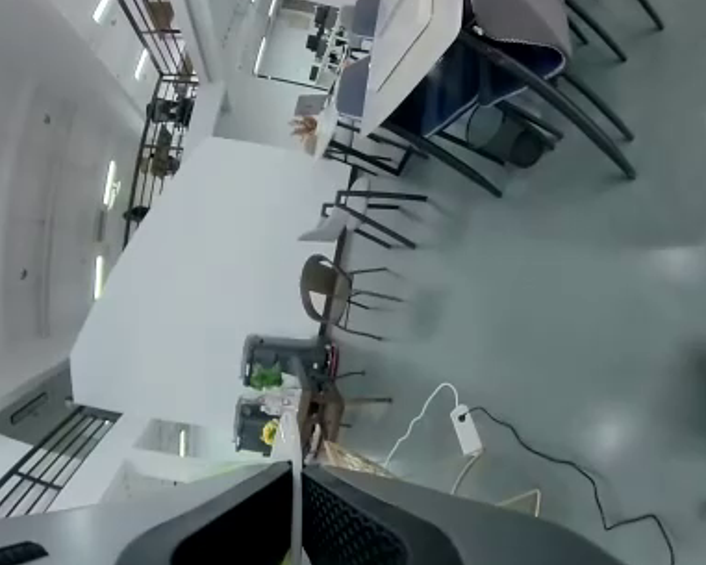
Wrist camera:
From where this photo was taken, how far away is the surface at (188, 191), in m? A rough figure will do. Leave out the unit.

3.2

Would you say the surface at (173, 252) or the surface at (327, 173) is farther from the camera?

surface at (327, 173)

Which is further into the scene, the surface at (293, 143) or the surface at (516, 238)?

surface at (293, 143)

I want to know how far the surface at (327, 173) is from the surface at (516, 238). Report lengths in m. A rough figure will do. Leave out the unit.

2.9

